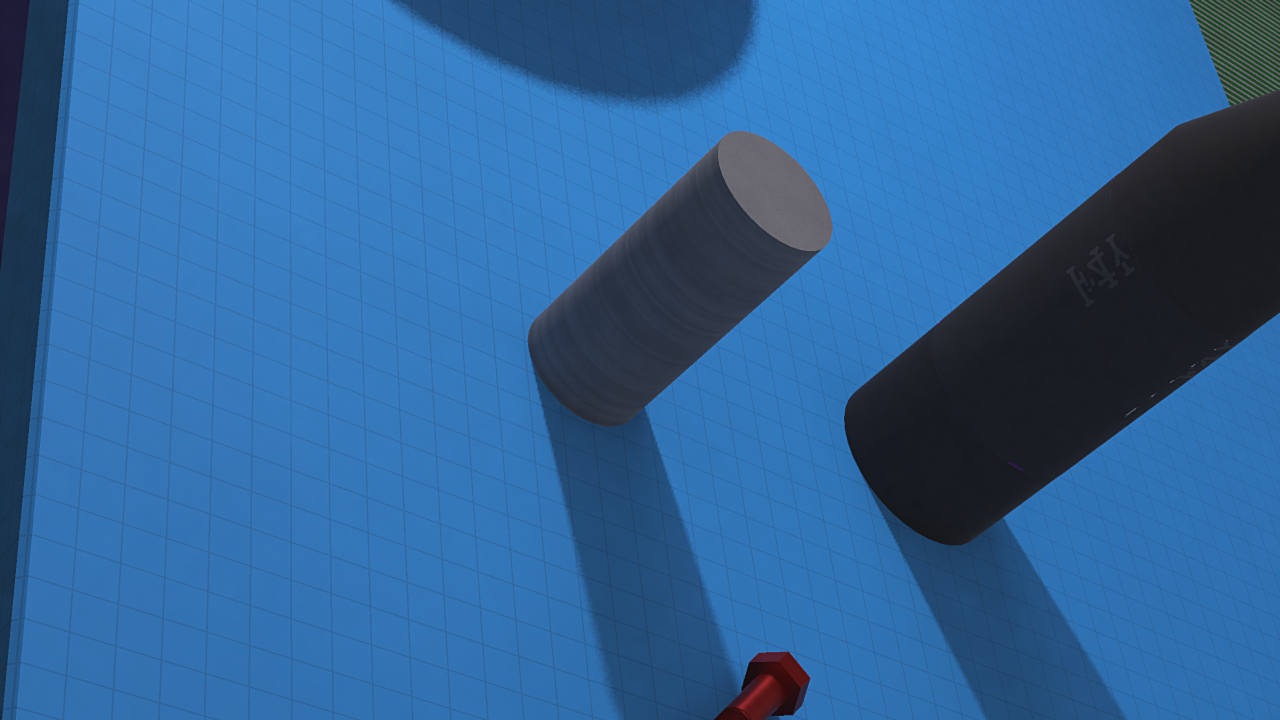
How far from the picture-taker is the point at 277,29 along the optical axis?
64.7 cm

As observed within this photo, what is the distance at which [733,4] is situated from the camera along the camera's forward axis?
832mm

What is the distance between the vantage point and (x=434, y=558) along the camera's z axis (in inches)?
22.13

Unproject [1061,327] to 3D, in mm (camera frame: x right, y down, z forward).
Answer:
(121, -9, 658)

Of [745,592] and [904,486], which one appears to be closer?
[745,592]

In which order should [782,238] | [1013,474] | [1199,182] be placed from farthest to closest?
[1013,474] → [1199,182] → [782,238]

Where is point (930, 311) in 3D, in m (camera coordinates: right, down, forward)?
(0.101, -0.017, 0.793)

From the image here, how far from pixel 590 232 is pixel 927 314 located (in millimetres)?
155

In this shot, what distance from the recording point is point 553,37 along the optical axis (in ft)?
2.42

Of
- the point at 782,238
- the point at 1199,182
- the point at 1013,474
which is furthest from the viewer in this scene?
the point at 1013,474

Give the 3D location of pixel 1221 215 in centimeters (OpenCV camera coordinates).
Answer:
(15.9, -4.0, 62.6)

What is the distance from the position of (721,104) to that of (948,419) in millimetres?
158

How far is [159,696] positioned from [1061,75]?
0.61 meters

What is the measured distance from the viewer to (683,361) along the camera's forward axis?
62.0 cm

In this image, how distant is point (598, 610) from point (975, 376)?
153 mm

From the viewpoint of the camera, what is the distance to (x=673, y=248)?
1.960 feet

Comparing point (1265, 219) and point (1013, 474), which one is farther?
point (1013, 474)

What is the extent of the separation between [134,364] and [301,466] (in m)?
0.05

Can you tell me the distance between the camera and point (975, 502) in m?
0.70

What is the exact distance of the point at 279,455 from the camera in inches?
21.59

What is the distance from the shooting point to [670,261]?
1.964 feet

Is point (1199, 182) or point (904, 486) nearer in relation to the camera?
point (1199, 182)

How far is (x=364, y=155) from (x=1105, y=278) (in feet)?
0.69
